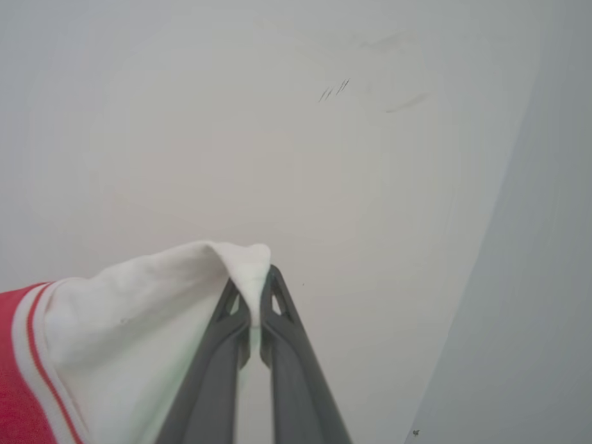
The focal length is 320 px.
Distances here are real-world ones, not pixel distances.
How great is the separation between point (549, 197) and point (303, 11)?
0.381 metres

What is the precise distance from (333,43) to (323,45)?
1.2cm

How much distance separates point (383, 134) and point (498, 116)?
0.139 m

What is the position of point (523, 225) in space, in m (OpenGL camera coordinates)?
(0.281, -0.004, -0.429)

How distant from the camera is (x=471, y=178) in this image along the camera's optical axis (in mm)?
423

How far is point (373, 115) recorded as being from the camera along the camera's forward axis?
404 mm

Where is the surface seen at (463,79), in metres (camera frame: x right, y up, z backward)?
(0.200, 0.171, -0.405)

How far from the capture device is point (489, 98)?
1.343 feet

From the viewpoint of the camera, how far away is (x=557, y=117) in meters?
0.419

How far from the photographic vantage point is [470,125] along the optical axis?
0.413m

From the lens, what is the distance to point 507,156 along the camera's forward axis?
421 millimetres

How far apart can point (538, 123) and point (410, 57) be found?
6.95 inches

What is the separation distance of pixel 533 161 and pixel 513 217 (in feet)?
0.238

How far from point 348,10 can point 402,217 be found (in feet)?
0.855

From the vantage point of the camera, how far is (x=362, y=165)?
0.411 metres

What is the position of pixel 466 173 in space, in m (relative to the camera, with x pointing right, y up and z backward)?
(0.210, 0.060, -0.421)

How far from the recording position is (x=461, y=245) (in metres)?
0.437

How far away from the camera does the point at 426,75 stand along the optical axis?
0.402m
